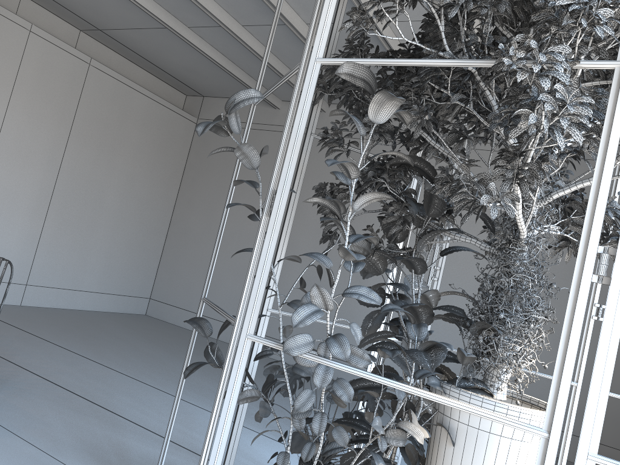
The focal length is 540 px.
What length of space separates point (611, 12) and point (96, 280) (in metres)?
8.76

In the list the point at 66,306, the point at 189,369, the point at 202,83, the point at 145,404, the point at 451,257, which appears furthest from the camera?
the point at 202,83

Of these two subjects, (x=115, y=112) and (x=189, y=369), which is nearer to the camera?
(x=189, y=369)

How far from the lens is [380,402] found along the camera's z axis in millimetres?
2892

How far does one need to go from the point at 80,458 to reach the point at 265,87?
6.92 m

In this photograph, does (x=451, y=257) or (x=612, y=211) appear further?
(x=451, y=257)

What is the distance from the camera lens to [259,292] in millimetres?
2066

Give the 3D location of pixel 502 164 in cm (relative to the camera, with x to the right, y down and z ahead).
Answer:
(71, -25, 197)

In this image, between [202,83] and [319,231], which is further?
[202,83]

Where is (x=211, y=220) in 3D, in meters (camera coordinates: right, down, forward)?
(-1.80, -0.23, 9.78)

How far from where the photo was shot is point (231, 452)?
3.13m

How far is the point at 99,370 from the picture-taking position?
5.39m

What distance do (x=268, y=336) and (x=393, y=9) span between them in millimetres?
5341

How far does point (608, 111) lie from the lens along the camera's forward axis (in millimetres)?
1611

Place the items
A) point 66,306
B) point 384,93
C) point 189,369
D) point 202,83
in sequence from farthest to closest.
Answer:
point 202,83 > point 66,306 > point 189,369 > point 384,93

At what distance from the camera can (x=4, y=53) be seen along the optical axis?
710cm

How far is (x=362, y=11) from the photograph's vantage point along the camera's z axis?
223cm

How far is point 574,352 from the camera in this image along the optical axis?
1.52m

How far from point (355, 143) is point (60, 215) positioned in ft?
22.2

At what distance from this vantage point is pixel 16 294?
307 inches

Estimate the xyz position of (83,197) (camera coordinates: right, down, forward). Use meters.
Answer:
(-3.59, -0.55, 8.50)

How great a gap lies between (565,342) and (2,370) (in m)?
4.68

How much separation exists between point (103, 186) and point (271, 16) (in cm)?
418
